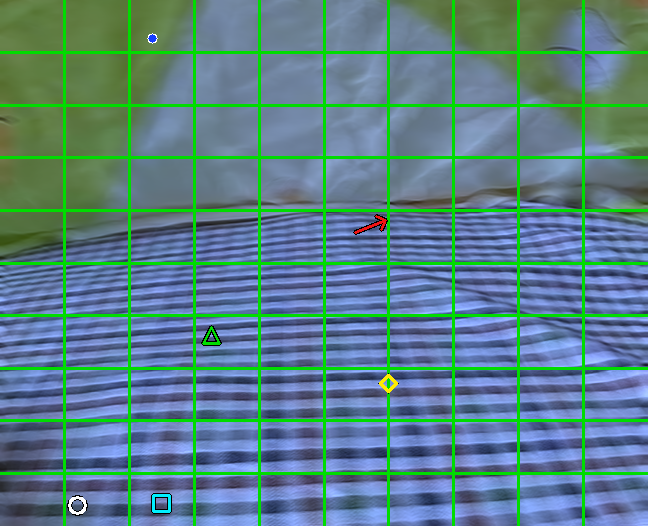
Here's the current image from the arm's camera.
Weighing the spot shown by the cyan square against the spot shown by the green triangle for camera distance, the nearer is the spot shown by the cyan square.
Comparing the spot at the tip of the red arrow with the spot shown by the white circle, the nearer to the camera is the spot shown by the white circle.
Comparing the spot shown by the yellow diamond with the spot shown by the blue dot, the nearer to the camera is the spot shown by the yellow diamond.
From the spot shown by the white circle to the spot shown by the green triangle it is 11.8 centimetres.
